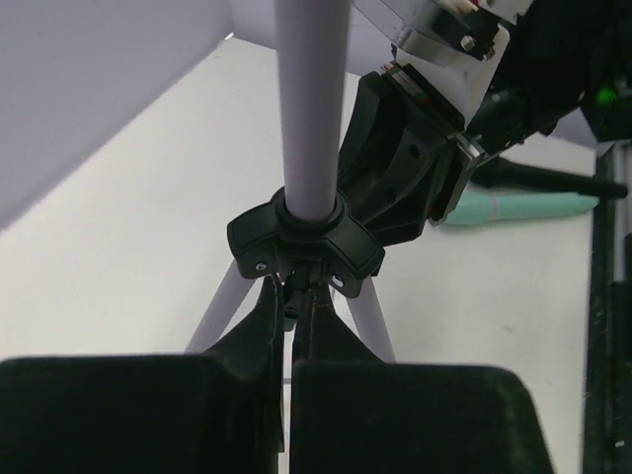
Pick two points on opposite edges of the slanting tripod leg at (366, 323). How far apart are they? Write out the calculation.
Real size ≈ 1.2 cm
Opposite edges: (356, 326), (383, 319)
Size in pixels = √((383 - 356)² + (326 - 319)²) = 28 px
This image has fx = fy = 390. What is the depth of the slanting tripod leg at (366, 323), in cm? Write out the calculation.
Distance from the camera = focal length · real size / size in pixels = 390 · 1.2 / 28 = 16.7 cm
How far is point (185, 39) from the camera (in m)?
0.67
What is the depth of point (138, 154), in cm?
57.5
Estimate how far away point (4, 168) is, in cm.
46.7
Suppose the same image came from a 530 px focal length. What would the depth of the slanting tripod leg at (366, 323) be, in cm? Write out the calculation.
Distance from the camera = focal length · real size / size in pixels = 530 · 1.2 / 28 = 22.7 cm
